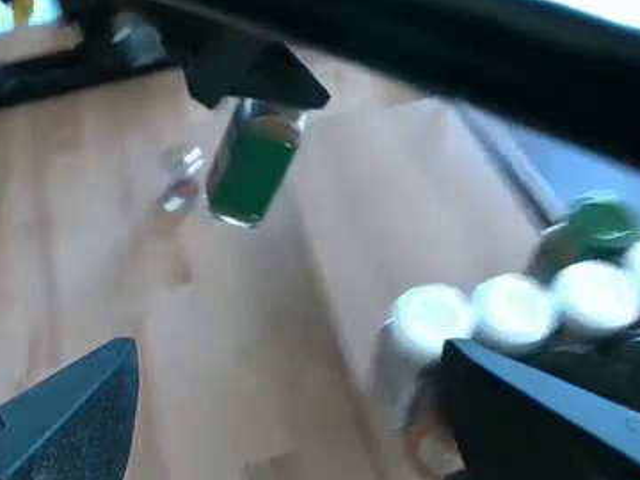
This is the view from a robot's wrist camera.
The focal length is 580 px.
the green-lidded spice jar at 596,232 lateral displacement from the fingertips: right 8 in
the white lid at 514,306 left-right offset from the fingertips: right 6 in
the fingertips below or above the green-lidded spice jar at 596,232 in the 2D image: below
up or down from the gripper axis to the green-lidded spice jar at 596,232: down
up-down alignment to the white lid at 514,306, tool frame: down 3 in
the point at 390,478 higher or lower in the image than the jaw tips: lower
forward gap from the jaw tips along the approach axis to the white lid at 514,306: 8 in
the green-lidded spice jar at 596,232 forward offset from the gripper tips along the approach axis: 10 in
